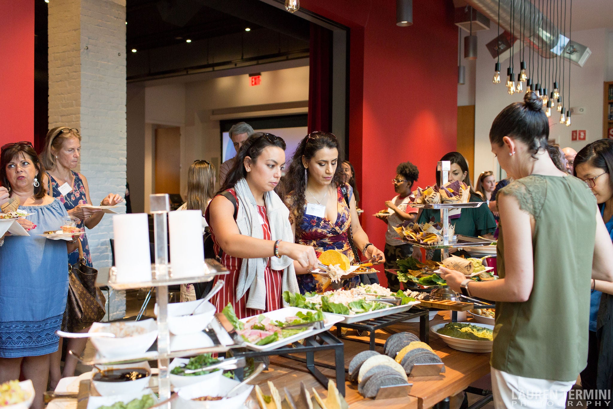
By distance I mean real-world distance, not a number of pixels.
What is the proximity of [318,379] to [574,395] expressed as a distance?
131 cm

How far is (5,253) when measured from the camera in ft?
8.57

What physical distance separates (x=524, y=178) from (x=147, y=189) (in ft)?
37.5

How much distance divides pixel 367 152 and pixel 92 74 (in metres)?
3.09

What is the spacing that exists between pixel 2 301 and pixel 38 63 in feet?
27.2

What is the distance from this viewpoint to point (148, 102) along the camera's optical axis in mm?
10742

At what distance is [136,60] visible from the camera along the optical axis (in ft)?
31.4

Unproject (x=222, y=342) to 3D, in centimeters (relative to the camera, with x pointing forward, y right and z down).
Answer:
(118, -20, 33)

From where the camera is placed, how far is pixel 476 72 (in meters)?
9.91

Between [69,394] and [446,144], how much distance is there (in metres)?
7.03

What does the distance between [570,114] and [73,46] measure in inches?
311

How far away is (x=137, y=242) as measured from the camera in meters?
1.10

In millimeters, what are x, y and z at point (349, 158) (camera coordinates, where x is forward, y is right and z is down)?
(6020, 520, -555)

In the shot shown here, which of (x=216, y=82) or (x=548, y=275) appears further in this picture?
(x=216, y=82)

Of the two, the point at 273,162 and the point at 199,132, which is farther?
the point at 199,132

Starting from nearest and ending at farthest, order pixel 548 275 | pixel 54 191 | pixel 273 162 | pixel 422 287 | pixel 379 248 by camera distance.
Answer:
pixel 548 275, pixel 273 162, pixel 422 287, pixel 54 191, pixel 379 248

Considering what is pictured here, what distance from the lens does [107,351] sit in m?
1.09

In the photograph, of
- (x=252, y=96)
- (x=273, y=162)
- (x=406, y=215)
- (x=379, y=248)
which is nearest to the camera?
(x=273, y=162)

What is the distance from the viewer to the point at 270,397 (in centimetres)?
145

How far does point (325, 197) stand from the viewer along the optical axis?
2.79 metres

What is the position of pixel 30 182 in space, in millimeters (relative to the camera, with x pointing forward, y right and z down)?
(2797, -1561, -124)

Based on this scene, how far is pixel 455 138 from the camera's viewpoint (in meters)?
7.91

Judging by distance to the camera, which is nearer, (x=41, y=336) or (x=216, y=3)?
(x=41, y=336)
